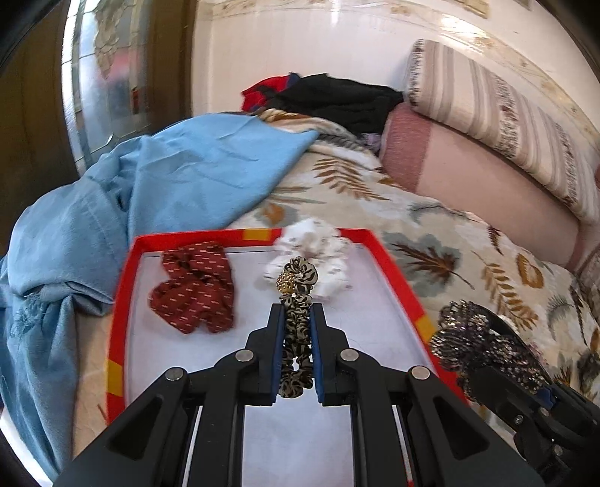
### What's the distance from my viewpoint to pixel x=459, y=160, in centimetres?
41.8 cm

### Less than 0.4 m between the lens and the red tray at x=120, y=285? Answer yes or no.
yes

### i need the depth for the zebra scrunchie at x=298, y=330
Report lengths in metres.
0.110 m

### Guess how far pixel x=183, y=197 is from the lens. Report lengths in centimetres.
27.4 cm

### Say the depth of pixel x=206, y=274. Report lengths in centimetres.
17.2 cm

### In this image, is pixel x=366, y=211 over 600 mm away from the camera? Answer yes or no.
no

